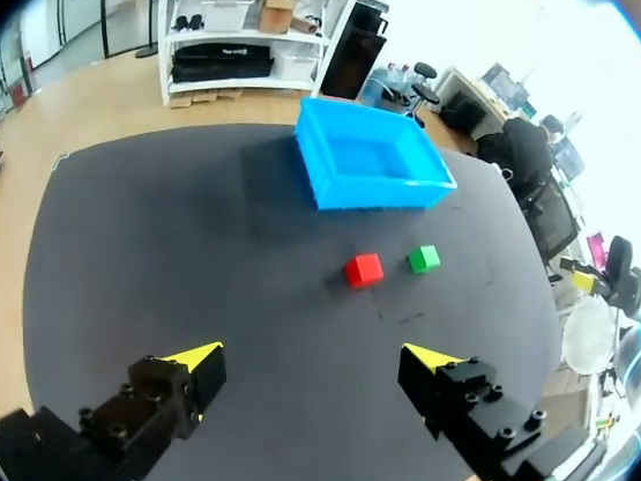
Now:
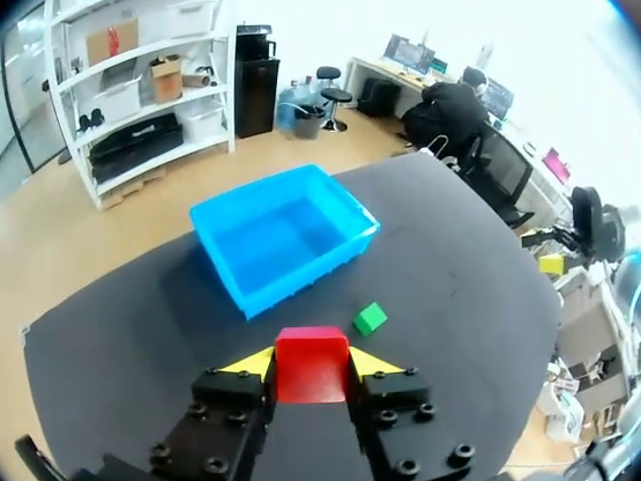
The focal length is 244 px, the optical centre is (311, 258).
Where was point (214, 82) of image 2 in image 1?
[319, 33]
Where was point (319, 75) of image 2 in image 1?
[416, 69]
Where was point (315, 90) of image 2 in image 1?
[408, 81]
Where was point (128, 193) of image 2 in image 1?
[198, 101]
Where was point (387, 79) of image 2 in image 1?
[477, 100]
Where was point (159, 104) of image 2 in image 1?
[261, 32]
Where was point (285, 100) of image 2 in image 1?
[378, 77]
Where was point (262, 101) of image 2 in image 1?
[356, 69]
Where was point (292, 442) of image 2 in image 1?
[316, 343]
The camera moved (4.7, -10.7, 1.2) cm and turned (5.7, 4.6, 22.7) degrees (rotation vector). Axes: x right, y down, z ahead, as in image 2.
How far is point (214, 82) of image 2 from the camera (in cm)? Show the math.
In image 1: (319, 33)
Lens distortion: too large to triangulate
Depth ≈ 123.0 cm
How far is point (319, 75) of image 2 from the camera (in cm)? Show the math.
In image 1: (416, 69)
Lens distortion: too large to triangulate
Depth ≈ 177.4 cm
